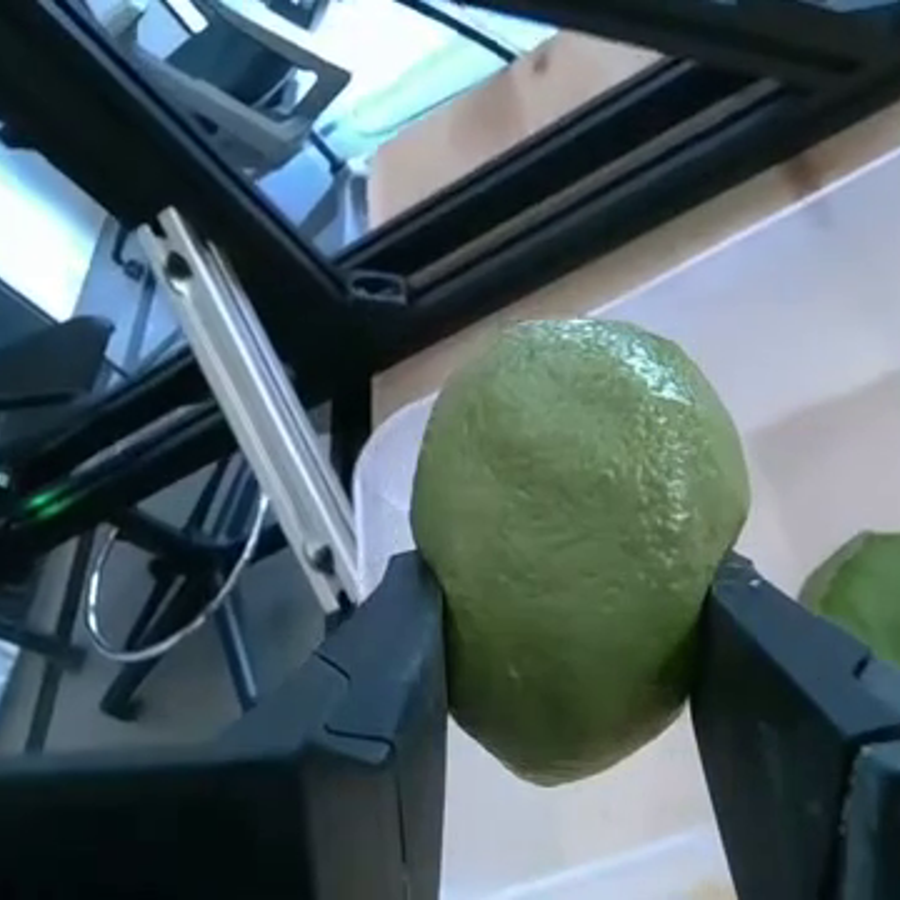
Operator: What distance is the dull green oval fruit from the camera at in meters? A rough figure will do.
Robot: 0.09 m
Operator: The dull green oval fruit, length end to end in meters? A rough figure will do.
Robot: 0.06 m
Operator: Can you estimate how wide the dull green oval fruit actually is in meters? A rough figure will do.
Robot: 0.04 m
